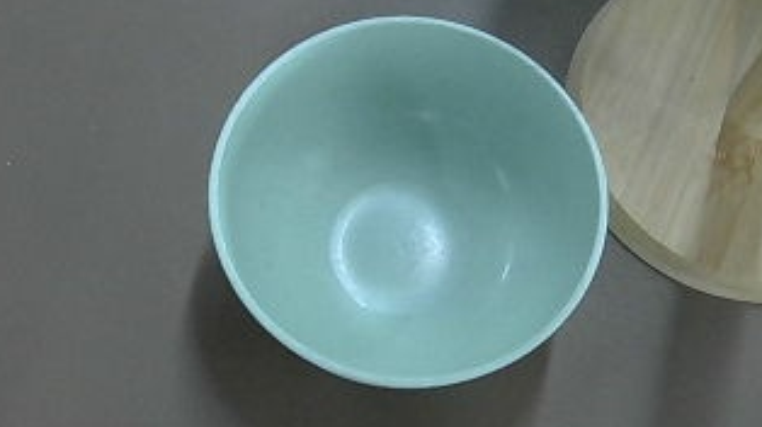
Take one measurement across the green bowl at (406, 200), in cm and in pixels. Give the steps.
Real size ≈ 13.4 cm
Edges: (207, 203), (607, 203)
Apparent size = 607 − 207 = 400 px
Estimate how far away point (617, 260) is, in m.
0.43
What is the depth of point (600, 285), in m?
0.43
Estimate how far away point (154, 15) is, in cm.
45.5
